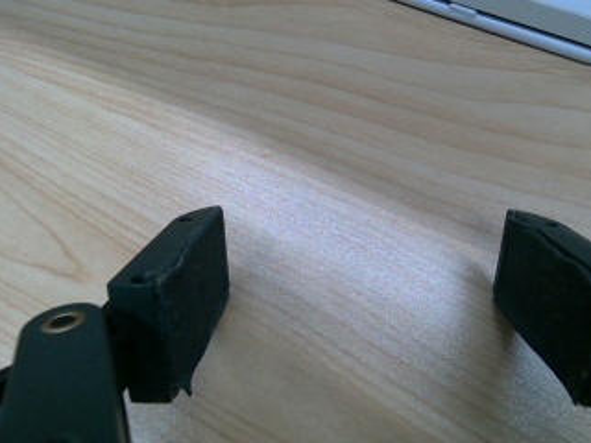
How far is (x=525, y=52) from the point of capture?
0.464 feet

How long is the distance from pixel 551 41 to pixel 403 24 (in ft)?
0.18

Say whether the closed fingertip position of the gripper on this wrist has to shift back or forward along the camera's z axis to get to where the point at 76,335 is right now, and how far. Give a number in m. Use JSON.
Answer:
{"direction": "back", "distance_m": 0.049}

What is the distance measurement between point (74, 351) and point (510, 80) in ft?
0.49

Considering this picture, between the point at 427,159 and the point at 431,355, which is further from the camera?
the point at 427,159

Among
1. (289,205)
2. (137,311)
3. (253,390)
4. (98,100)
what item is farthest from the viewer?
(98,100)

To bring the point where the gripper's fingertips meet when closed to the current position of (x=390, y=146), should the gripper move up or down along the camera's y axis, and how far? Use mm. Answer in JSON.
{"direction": "up", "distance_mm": 30}

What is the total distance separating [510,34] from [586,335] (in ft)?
0.41

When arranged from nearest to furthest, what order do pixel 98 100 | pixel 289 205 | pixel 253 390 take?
pixel 253 390, pixel 289 205, pixel 98 100

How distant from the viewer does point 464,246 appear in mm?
108

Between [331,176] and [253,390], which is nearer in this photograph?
[253,390]

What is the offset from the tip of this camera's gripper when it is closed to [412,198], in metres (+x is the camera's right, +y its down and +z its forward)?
(0.016, -0.013, 0.005)

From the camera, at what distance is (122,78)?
14.7cm

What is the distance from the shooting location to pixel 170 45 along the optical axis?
0.506 feet

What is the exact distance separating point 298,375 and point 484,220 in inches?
2.64

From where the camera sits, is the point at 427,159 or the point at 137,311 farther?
the point at 427,159

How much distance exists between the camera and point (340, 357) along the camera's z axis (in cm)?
9.7

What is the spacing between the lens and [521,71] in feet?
0.45

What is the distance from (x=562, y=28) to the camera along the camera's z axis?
13.2 cm

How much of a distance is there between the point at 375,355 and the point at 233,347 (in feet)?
0.11

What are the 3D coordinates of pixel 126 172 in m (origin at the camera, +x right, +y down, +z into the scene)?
(-0.051, -0.015, 0.128)

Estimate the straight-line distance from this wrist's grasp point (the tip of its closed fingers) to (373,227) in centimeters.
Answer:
0.6

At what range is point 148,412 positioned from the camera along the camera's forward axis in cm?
9.3

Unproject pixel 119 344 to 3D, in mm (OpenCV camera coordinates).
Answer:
(-28, 20, 67)

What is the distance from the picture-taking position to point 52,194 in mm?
125

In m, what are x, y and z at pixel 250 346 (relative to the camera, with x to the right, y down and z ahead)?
(-0.011, 0.031, 0.100)
